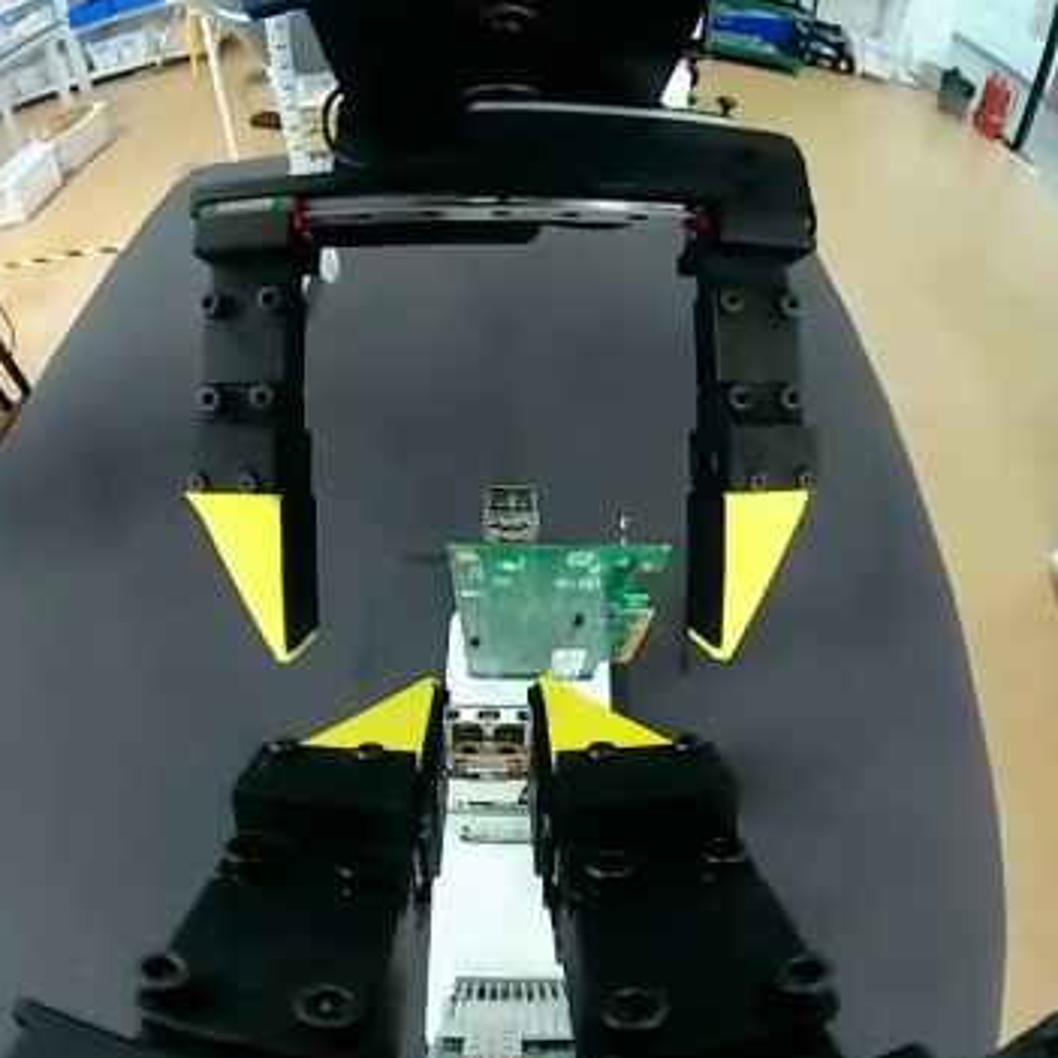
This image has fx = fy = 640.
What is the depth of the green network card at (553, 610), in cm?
22.2
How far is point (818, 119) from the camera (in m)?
2.540
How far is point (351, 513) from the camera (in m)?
0.360
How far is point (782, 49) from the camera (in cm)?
298.7
